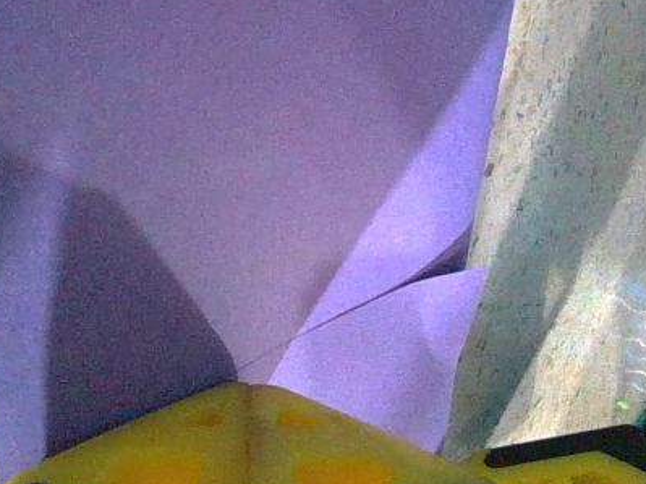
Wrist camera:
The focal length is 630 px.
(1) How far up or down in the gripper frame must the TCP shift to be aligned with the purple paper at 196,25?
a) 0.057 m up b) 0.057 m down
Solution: a) 0.057 m up
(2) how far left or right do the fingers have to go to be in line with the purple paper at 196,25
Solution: 0.006 m to the left
